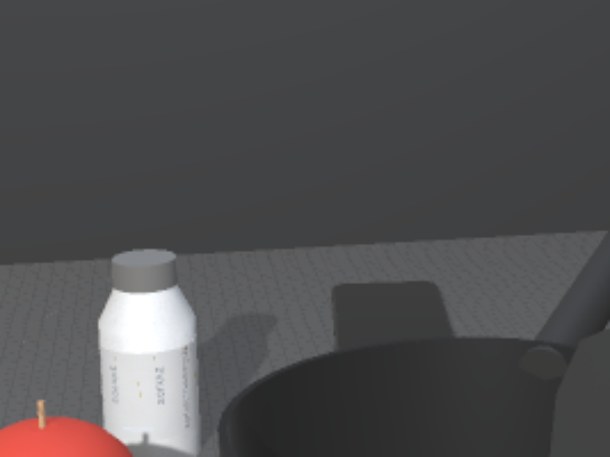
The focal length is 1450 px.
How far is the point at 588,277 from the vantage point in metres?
0.62

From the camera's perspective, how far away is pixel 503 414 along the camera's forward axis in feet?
1.90

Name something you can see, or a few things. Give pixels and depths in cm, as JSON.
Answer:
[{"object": "phone", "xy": [387, 314], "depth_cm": 89.7}, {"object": "bottle", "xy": [149, 362], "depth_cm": 68.7}, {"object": "pot", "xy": [416, 455], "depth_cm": 58.5}]

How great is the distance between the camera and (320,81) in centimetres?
111.1

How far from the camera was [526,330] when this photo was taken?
0.88 m
